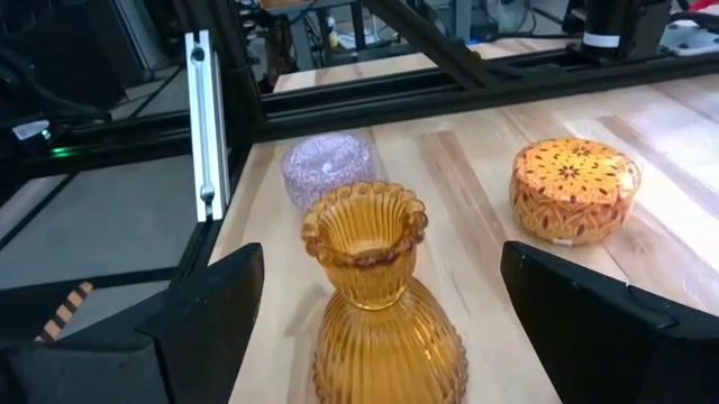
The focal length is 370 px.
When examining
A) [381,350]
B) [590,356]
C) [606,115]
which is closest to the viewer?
[590,356]

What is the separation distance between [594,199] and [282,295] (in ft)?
0.557

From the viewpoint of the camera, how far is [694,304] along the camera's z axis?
0.166 m

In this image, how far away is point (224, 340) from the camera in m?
0.080

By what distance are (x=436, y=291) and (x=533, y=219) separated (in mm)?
67

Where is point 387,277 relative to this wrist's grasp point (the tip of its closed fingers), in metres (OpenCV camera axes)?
(-0.002, 0.004, -0.002)

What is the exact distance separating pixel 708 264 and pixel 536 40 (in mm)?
335

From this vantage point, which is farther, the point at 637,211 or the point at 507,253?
the point at 637,211

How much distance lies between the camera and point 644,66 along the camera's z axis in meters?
0.322

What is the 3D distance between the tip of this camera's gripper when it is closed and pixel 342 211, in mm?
23

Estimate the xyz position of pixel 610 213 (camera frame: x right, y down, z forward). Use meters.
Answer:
(0.126, 0.006, 0.180)

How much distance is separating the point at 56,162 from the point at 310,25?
3.420ft

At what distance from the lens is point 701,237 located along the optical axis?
7.64 inches

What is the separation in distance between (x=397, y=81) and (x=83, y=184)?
2.367 metres

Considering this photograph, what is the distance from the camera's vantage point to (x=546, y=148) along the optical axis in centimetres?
20.9

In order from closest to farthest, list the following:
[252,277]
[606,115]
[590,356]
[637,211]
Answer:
[590,356], [252,277], [637,211], [606,115]

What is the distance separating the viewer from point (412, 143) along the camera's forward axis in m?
0.314

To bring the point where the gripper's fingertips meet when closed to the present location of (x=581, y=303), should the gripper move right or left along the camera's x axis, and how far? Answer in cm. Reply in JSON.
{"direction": "right", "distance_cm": 3.6}

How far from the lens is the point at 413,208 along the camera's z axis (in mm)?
113

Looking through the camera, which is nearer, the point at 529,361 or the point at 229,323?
the point at 229,323

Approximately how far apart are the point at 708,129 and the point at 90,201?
2.374m

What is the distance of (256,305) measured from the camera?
98mm

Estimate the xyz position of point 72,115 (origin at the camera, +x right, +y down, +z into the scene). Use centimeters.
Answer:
(-30.4, -9.3, 38.6)

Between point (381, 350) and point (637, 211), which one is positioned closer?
point (381, 350)

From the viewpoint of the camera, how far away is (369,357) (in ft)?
0.433

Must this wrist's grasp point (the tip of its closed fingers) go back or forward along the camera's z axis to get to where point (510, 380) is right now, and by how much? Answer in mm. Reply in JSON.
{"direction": "forward", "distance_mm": 43}

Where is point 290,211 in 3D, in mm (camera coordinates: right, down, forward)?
(-48, 7, 264)
